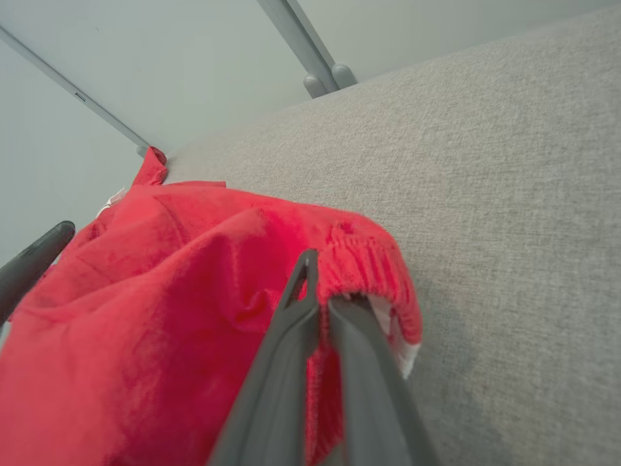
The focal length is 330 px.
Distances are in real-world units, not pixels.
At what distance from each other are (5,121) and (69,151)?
19.2 cm

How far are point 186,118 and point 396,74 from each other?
0.850 m

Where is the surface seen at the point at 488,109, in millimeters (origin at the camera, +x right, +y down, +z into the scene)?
(95, -66, 174)

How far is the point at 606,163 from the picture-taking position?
122mm

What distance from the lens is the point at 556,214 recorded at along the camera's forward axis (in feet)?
0.402

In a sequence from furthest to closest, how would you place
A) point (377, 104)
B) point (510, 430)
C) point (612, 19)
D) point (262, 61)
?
1. point (262, 61)
2. point (377, 104)
3. point (612, 19)
4. point (510, 430)

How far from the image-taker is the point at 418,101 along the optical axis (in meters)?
0.218

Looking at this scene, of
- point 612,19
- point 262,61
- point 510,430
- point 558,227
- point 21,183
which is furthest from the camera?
point 21,183

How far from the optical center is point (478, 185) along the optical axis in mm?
149

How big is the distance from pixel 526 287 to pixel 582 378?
32mm

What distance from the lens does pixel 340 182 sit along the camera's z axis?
0.674 feet

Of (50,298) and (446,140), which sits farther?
(446,140)

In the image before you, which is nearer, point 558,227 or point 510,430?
point 510,430

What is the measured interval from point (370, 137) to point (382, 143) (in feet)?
0.049

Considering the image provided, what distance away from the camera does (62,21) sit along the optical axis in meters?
0.797

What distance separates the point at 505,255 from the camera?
4.90 inches

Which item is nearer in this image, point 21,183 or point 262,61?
point 262,61

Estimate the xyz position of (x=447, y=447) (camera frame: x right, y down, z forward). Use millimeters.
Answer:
(43, 67, 102)

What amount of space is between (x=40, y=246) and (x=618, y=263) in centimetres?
28.2

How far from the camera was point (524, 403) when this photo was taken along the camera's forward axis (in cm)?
9.8

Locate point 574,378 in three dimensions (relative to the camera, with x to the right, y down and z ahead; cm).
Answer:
(7.7, 4.3, 9.4)

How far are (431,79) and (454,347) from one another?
0.187 meters

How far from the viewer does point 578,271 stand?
0.108 meters
